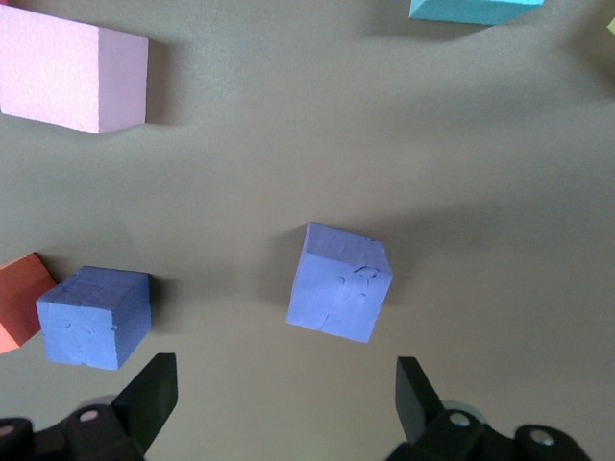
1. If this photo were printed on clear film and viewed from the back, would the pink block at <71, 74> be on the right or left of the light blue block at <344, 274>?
Right.
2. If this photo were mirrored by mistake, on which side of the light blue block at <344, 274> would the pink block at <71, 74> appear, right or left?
Right.
